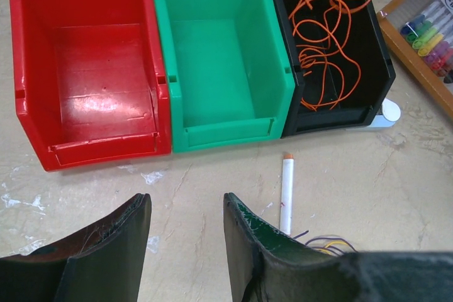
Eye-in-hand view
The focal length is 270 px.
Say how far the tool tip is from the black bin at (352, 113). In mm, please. 253 millimeters
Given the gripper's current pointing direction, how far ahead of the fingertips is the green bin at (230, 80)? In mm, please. 209 millimeters
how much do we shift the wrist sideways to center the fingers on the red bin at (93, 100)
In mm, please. left 110 millimeters
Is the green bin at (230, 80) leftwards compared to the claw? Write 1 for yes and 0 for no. 0
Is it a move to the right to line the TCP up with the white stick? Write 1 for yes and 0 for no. 1
